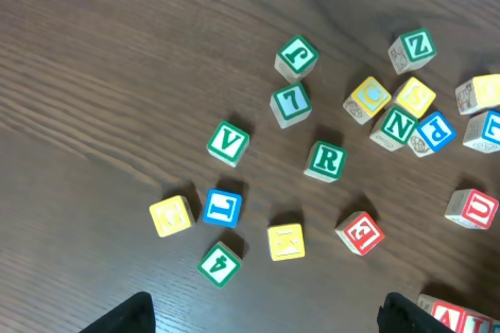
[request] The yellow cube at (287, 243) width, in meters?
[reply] 0.030 m.
